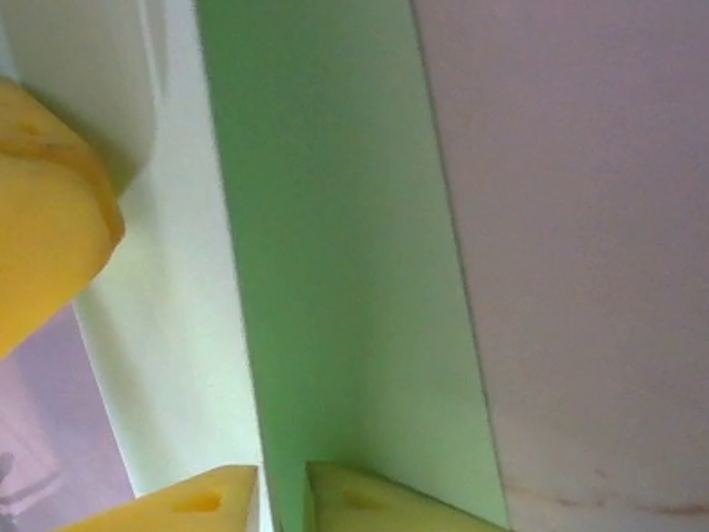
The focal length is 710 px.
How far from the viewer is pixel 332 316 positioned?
7.8 centimetres

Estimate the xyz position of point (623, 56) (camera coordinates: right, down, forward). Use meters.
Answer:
(0.017, -0.014, 0.047)

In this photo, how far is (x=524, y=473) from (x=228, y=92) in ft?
0.16

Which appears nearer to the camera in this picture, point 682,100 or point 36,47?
point 682,100

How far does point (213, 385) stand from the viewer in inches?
4.33

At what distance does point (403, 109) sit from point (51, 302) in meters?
0.06

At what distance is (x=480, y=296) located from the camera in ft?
0.21

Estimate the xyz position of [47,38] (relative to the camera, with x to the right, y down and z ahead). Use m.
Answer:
(-0.048, -0.036, 0.106)

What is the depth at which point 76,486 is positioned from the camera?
20.9 cm

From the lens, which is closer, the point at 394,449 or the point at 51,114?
the point at 394,449

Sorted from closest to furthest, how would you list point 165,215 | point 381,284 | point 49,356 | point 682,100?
1. point 682,100
2. point 381,284
3. point 165,215
4. point 49,356

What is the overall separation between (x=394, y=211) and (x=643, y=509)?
3.2 cm

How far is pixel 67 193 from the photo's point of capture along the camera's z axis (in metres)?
0.09

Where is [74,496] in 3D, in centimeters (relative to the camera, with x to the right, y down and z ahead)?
(-8.8, 7.3, 21.6)

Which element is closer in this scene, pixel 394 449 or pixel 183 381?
pixel 394 449

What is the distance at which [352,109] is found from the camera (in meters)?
0.07

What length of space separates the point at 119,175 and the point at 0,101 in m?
0.02

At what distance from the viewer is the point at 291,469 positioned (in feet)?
0.31

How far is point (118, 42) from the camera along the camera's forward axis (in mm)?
92

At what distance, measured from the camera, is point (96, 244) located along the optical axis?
0.307 ft

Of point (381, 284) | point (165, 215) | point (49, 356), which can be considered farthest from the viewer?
point (49, 356)
